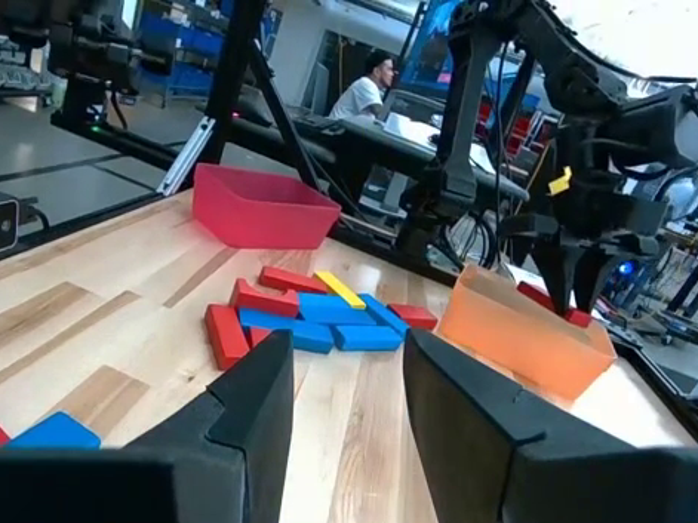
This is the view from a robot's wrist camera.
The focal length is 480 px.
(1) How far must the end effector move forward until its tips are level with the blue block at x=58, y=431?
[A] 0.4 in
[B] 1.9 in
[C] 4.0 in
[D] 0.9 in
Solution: [C] 4.0 in
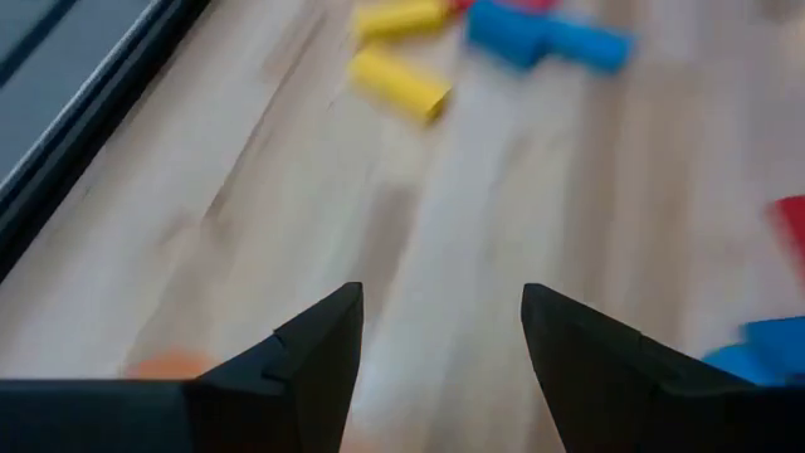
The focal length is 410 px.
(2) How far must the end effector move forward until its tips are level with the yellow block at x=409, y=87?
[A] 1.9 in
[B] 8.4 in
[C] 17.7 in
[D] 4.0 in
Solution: [B] 8.4 in
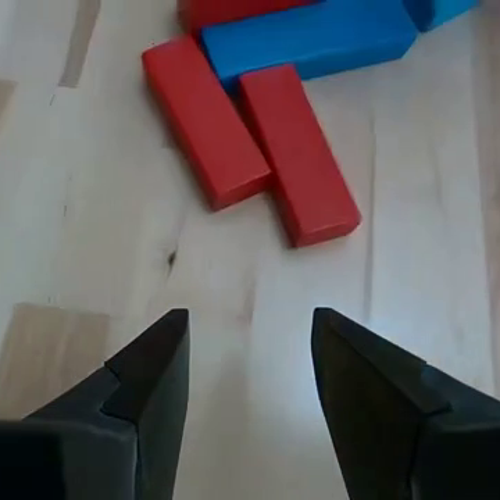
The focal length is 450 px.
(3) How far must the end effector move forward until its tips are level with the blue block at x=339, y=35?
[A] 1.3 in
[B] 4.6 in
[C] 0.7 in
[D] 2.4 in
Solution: [B] 4.6 in
